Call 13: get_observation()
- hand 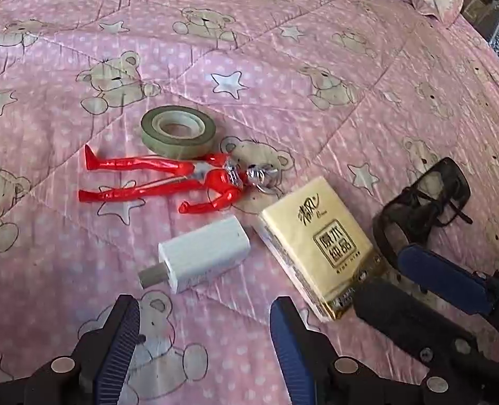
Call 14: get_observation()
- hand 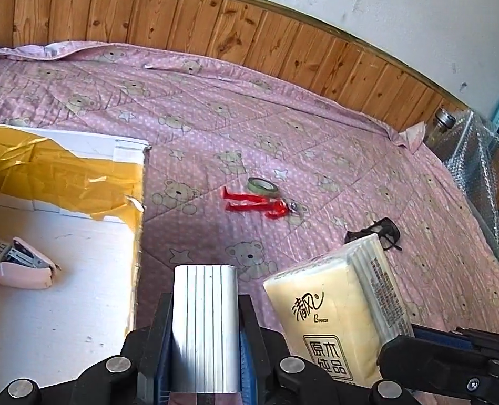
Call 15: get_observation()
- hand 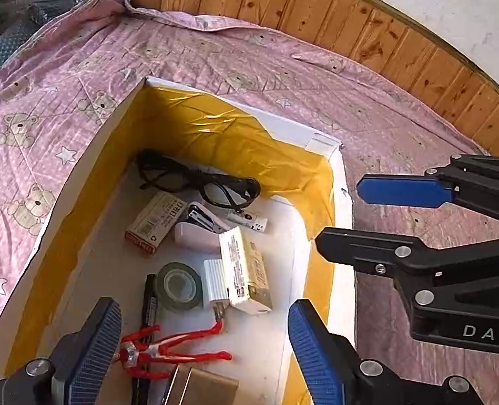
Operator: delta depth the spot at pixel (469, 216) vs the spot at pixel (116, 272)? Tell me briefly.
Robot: The spot at pixel (469, 216) is farther by 0.298 metres.
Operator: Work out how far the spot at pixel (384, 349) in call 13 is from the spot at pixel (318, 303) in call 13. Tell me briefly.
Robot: Roughly 0.069 metres.
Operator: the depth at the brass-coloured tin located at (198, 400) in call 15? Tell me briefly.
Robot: The depth is 0.207 metres.
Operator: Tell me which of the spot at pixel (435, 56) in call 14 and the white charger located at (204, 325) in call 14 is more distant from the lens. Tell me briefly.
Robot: That would be the spot at pixel (435, 56) in call 14.
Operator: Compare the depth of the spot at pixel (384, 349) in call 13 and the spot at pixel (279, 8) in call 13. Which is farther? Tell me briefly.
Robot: My answer is the spot at pixel (279, 8) in call 13.
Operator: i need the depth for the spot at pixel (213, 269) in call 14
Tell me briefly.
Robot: I'd say 0.105 metres.
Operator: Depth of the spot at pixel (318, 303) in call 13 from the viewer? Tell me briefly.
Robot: 0.172 metres from the camera.
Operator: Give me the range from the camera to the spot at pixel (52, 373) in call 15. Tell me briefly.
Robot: Maybe 0.066 metres.
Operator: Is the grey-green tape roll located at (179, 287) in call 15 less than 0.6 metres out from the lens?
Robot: yes
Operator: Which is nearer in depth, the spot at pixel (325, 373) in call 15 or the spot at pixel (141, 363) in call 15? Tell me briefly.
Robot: I'd say the spot at pixel (325, 373) in call 15.
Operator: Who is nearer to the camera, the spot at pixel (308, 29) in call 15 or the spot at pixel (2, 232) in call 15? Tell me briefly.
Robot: The spot at pixel (2, 232) in call 15 is nearer.
